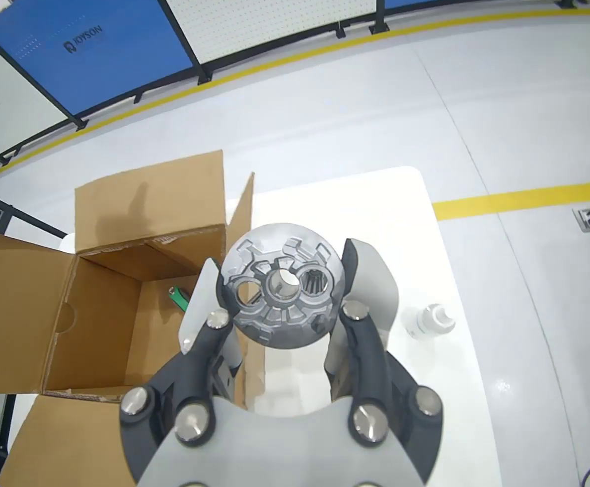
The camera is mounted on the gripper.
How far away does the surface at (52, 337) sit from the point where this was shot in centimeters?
34.9 centimeters

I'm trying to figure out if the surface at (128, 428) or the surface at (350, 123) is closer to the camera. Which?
the surface at (128, 428)

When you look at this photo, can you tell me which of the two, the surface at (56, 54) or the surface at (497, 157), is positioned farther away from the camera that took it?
the surface at (56, 54)

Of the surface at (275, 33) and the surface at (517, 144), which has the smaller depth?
the surface at (517, 144)

